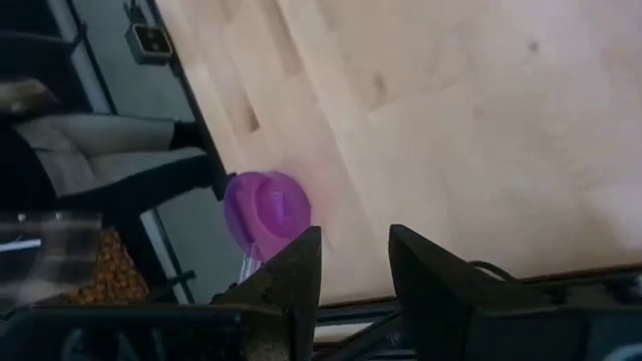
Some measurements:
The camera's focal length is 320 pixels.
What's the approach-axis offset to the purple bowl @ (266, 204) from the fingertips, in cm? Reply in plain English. Counting only the direction the gripper points, the purple bowl @ (266, 204) is ahead of the jaw tips by 30.8 cm.
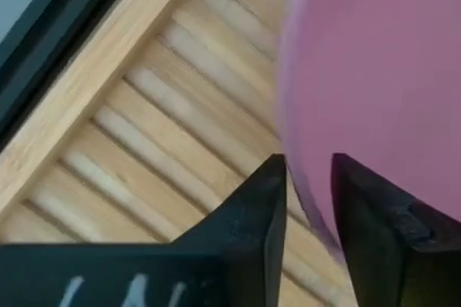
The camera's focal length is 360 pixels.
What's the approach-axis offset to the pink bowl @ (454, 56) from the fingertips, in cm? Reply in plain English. Counting only the direction the gripper points, the pink bowl @ (454, 56) is ahead of the jaw tips by 5.1 cm.
